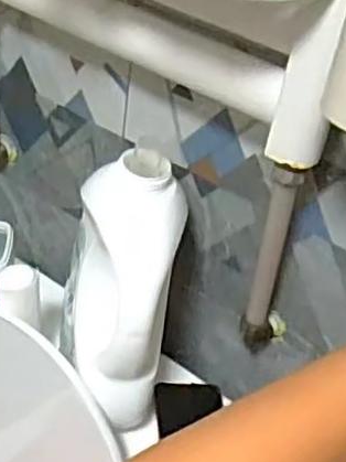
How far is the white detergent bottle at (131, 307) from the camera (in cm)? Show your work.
Edges: (158, 152), (108, 419)
Real span ≈ 26.3 cm
Span in the image = √((158 - 108)² + (419 - 152)²) = 272 px
Focal length ≈ 750 px
Distance = focal length × real span / span in the image = 750 × 26.3 / 272 = 72.5 cm
